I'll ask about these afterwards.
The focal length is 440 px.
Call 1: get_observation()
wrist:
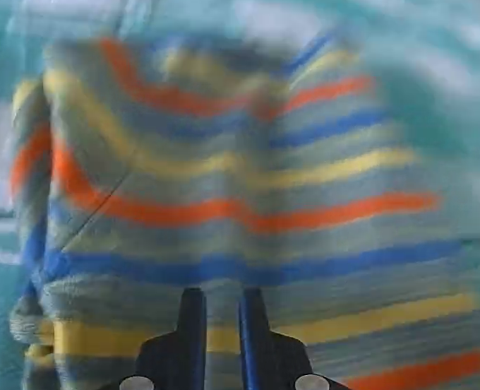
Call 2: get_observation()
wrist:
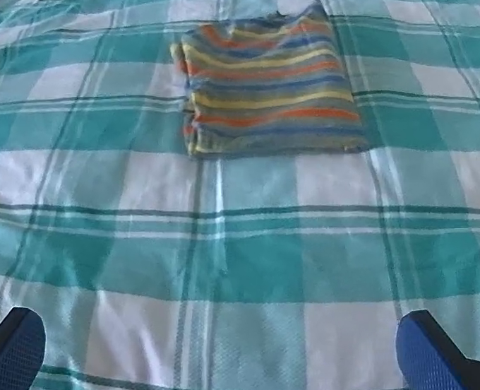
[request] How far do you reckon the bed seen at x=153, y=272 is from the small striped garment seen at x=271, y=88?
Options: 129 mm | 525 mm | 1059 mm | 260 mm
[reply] 260 mm
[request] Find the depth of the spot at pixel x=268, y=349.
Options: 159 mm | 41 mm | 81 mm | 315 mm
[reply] 315 mm
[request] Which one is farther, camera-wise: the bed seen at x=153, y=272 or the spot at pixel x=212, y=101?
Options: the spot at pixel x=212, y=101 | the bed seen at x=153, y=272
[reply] the spot at pixel x=212, y=101
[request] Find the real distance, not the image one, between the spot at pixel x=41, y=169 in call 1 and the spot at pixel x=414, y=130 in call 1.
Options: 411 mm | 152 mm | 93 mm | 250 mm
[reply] 250 mm
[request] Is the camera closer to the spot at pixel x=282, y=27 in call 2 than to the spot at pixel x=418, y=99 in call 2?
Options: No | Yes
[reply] No
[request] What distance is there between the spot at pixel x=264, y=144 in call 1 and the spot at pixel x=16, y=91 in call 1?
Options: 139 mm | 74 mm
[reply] 139 mm
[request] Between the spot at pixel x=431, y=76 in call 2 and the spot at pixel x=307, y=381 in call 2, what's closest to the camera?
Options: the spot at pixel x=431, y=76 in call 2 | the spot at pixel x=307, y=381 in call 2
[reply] the spot at pixel x=307, y=381 in call 2
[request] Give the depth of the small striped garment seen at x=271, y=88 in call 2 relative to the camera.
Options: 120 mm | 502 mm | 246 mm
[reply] 502 mm
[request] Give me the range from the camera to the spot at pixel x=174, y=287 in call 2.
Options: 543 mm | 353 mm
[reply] 353 mm
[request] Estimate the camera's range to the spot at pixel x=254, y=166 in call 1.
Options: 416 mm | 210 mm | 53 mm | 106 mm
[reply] 210 mm
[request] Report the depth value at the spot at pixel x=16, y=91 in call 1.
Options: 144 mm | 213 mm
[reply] 213 mm
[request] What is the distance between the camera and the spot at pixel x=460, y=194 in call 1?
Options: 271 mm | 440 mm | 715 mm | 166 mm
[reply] 271 mm
